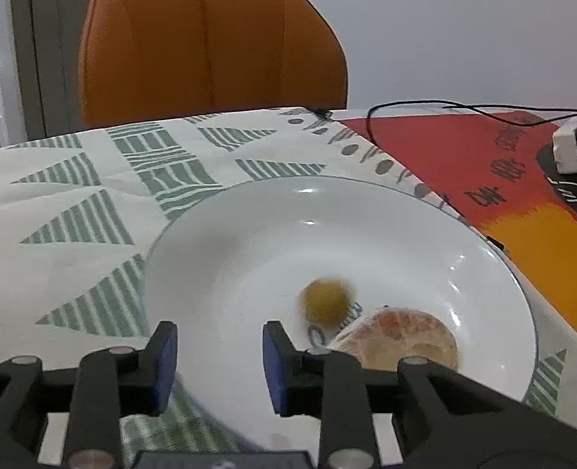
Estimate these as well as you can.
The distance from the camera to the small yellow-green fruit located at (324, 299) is 9.0in.
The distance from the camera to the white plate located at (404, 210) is 11.4in.
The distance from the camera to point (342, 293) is 9.1in.
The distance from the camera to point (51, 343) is 7.8in.
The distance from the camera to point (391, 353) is 8.1in.
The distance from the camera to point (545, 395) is 8.4in.
